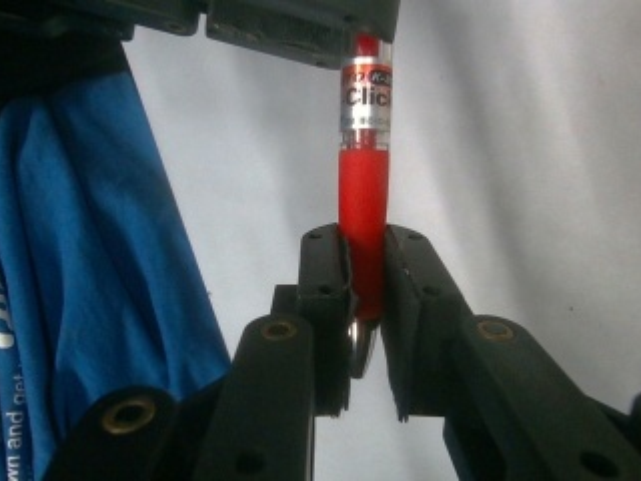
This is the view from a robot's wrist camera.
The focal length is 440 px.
Query: Judging from the image, how far is the pen near (365, 201) from the surface at (385, 243), in inches? Use a full sentence.
Result: The distance from the pen near (365, 201) to the surface at (385, 243) is 0.5 inches.
Query: In terms of distance from the camera, by what margin does the surface at (633, 209) exceed the pen near (365, 201), in inches? Use a full sentence.
Result: From the viewpoint, the surface at (633, 209) is farther than the pen near (365, 201) by approximately 2.9 inches.
Query: How long would a straight line from the surface at (349, 231) to the surface at (509, 271) be, in inches? Use a full sentence.
Result: The distance from the surface at (349, 231) to the surface at (509, 271) is 4.4 inches.
